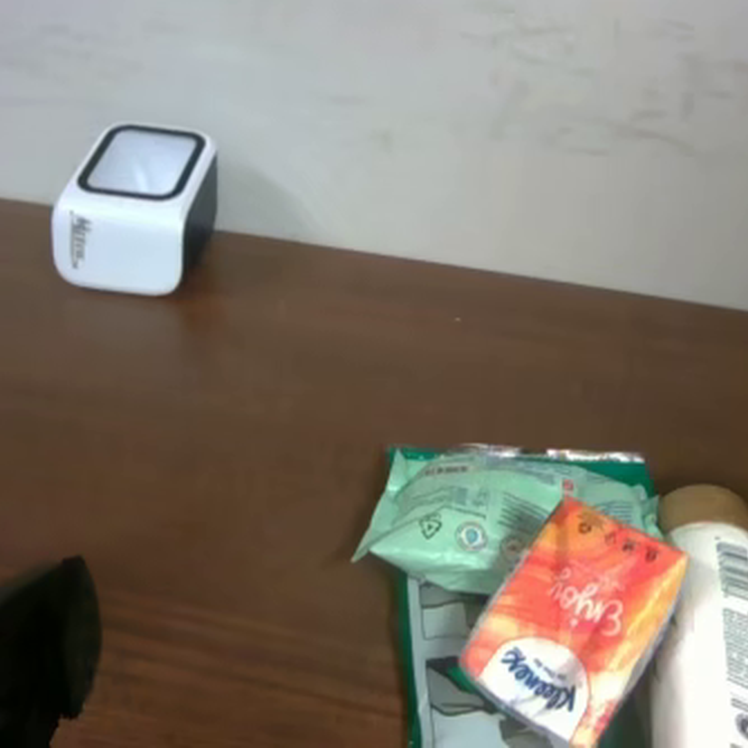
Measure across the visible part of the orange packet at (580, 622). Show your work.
Real span ≈ 5.3 cm
Endpoints: (509, 578), (646, 664)
Span in the image = √((646 - 509)² + (664 - 578)²) = 162 px
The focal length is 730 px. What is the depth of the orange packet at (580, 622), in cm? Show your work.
Distance from the camera = focal length × real span / span in the image = 730 × 5.3 / 162 = 23.9 cm
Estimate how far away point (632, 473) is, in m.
0.392
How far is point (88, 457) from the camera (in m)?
0.364
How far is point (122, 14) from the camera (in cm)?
55.8
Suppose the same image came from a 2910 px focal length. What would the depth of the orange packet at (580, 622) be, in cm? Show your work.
Distance from the camera = focal length × real span / span in the image = 2910 × 5.3 / 162 = 95.2 cm
